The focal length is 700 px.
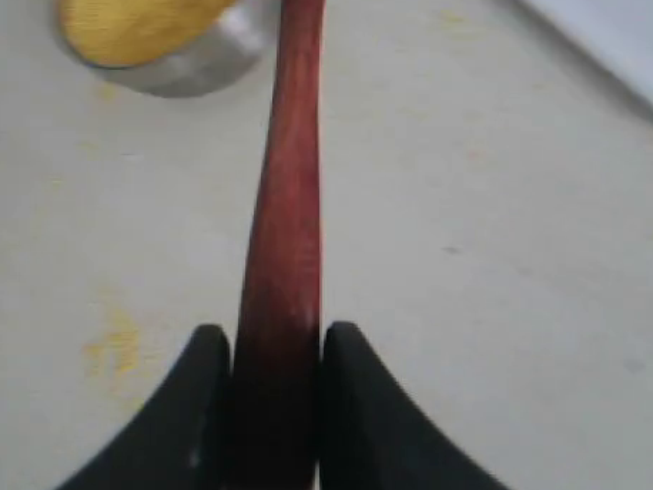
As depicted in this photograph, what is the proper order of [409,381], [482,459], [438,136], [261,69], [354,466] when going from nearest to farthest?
[354,466] < [482,459] < [409,381] < [438,136] < [261,69]

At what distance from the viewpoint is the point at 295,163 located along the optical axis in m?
0.109

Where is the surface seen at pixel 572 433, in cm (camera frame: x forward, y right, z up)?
(26.4, 8.6, -6.6)

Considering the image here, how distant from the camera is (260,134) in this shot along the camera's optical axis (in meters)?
0.367

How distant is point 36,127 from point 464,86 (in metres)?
0.276

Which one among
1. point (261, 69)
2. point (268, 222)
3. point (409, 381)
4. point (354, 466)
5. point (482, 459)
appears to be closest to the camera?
point (354, 466)

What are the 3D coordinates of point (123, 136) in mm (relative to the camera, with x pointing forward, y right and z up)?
(406, -120, 64)

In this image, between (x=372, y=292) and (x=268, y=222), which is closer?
(x=268, y=222)

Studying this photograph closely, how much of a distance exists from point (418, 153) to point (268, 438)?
0.786ft

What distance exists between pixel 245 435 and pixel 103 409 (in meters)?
0.271

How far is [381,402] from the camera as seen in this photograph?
0.093 metres

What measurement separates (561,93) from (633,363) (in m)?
0.117

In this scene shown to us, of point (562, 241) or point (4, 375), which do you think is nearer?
point (562, 241)

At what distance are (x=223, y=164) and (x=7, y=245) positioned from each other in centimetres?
15.0

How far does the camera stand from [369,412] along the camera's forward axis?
0.295ft

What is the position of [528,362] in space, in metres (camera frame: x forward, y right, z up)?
(0.278, 0.076, -0.044)

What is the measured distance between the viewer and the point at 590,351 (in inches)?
10.65

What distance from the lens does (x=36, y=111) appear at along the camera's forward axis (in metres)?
0.447

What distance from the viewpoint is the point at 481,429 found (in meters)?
0.276

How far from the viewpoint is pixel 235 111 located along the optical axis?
379 mm

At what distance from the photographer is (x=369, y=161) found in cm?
33.5

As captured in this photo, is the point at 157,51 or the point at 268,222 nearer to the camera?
the point at 268,222
